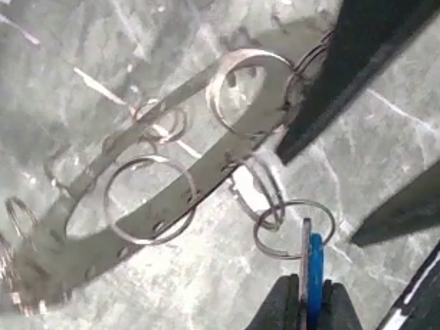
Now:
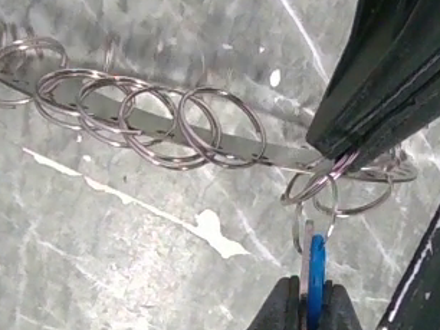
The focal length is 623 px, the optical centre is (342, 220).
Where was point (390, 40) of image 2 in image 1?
moved
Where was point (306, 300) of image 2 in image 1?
on the gripper
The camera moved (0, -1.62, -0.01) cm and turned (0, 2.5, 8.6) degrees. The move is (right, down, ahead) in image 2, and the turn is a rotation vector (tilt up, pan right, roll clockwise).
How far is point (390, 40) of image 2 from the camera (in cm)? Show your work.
Same point in image 1: it moved, so can't triangulate
Estimated depth ≈ 13.5 cm
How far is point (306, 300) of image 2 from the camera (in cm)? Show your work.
Same point in image 1: it moves with the camera, so can't triangulate
Estimated depth ≈ 12.5 cm
